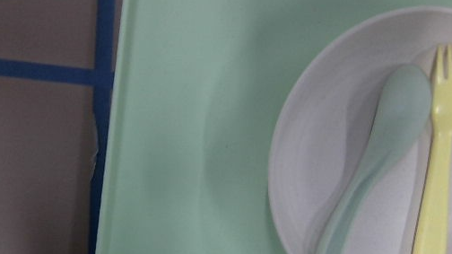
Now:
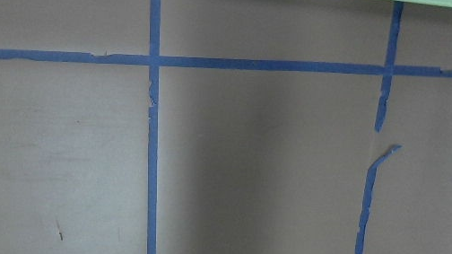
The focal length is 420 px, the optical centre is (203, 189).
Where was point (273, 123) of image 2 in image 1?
out of view
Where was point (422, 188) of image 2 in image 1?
out of view
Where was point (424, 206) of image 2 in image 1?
out of view
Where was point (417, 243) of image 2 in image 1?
out of view
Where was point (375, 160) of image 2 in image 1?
out of view
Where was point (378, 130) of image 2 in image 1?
out of view
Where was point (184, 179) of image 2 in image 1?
out of view
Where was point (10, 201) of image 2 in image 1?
out of view
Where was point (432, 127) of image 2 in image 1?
out of view
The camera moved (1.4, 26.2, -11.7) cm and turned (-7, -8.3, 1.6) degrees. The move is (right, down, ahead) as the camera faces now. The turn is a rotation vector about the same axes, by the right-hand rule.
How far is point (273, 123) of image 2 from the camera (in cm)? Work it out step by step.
Same point in image 1: out of view, so can't triangulate
Estimated depth ≈ 44.4 cm
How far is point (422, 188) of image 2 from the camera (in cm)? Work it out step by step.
Same point in image 1: out of view, so can't triangulate
Estimated depth ≈ 46.7 cm
